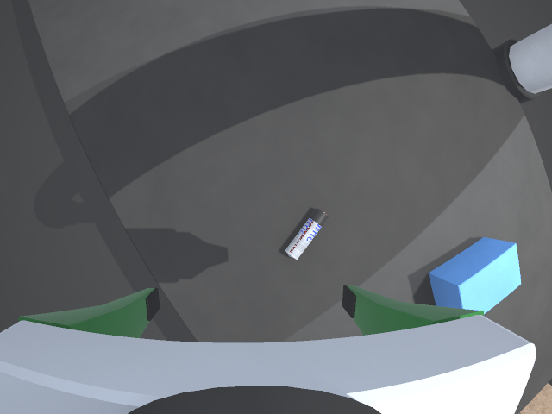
the box at (477, 276) depth value - 248 millimetres
the battery at (306, 234) depth value - 274 millimetres
pixel (87, 122) depth value - 263 millimetres
pixel (483, 157) depth value - 306 millimetres
